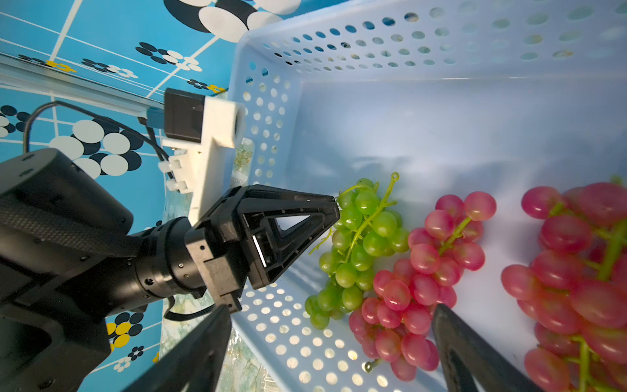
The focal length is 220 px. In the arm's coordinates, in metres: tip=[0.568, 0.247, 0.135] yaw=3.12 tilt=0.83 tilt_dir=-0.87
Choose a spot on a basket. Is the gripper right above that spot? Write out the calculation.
Basket: at (471, 95)
Where the gripper would land: (388, 280)
Gap right in the picture ≈ 0.054 m
Gap up in the picture ≈ 0.125 m
Picture right, in the arm's axes = (cos(yaw), sin(yaw)) = (cos(3.12), sin(3.12)) = (-1.000, 0.022)
Picture up, in the arm's axes = (-sin(yaw), cos(yaw)) = (-0.022, -1.000)
Move = gap right × picture right + gap up × picture up = 0.054 × (-1.000, 0.022) + 0.125 × (-0.022, -1.000) = (-0.057, -0.124) m
Target = tip + move = (0.568, 0.247) + (-0.057, -0.124) = (0.511, 0.123) m
Length of the move = √((-0.057)² + (-0.124)²) = 0.136 m
Lined up (within 0.02 m)? 0.136 ≥ 0.02, so no
